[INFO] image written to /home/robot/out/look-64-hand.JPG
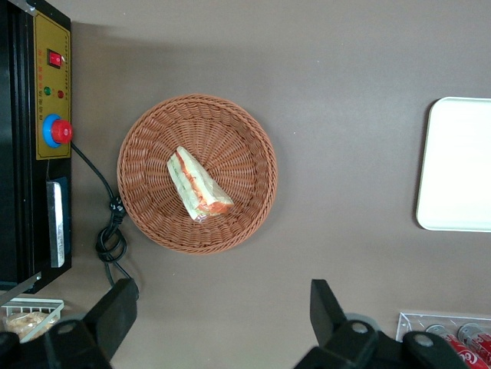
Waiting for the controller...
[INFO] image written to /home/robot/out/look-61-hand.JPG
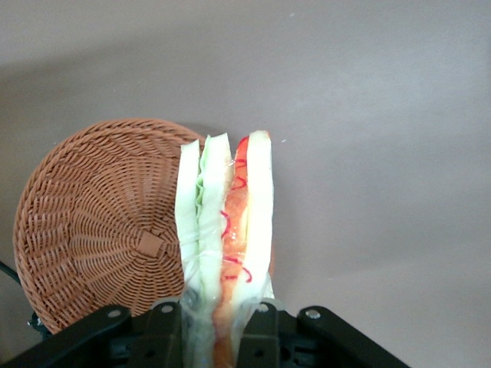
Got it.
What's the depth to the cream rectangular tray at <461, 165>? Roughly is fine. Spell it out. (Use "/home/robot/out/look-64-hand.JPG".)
Fifty-nine centimetres.
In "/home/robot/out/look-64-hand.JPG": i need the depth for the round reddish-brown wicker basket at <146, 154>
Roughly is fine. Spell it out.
Fifty-seven centimetres.
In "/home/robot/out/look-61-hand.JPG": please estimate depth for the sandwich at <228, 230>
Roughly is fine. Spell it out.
Fourteen centimetres.
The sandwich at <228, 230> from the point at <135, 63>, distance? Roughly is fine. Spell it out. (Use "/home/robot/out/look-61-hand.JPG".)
Thirty centimetres.
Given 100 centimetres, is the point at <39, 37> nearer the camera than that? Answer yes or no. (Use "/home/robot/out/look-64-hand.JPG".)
Yes.
